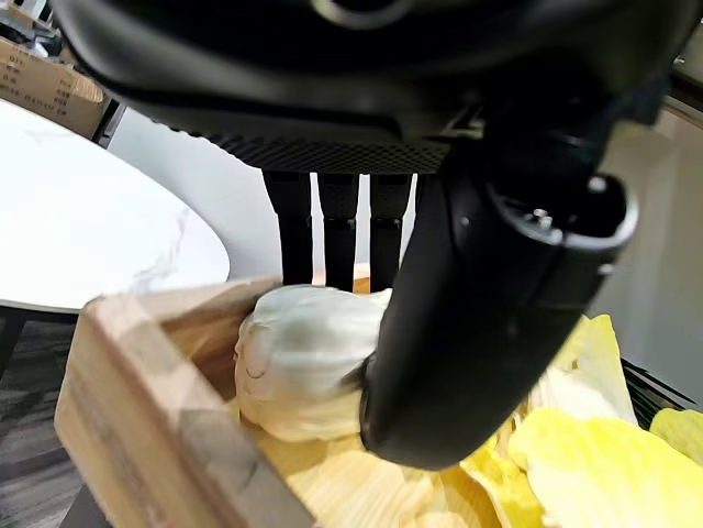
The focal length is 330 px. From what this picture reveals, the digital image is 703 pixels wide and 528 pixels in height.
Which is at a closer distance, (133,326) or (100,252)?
(133,326)

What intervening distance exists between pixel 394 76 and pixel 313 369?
0.088 metres

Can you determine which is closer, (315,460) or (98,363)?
(98,363)

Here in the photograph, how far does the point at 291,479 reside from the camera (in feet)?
0.398

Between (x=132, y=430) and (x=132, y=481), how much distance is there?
0.016 meters

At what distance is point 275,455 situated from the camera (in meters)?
0.122

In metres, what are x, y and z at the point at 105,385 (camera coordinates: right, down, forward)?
(-0.076, 0.031, 0.097)

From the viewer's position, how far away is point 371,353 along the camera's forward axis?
4.32 inches

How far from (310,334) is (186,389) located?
38mm

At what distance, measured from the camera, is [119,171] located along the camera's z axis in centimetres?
84.9

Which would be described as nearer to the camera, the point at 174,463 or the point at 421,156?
the point at 421,156

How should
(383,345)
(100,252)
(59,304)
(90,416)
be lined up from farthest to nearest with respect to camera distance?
(100,252) → (59,304) → (90,416) → (383,345)

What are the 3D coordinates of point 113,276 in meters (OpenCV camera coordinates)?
(-0.383, -0.003, 0.506)

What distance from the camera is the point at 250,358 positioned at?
111 millimetres

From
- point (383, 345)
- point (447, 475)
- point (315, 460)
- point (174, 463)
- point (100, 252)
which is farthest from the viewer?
point (100, 252)

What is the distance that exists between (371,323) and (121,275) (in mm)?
555

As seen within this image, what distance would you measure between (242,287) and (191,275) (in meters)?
0.573

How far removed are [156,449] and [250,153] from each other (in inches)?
3.11

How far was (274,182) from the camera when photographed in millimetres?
130

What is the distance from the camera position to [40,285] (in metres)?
0.413

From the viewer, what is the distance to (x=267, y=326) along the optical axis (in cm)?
11.2

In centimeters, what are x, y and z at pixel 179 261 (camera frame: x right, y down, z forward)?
(-36.8, -3.3, 65.7)

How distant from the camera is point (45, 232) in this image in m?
0.494
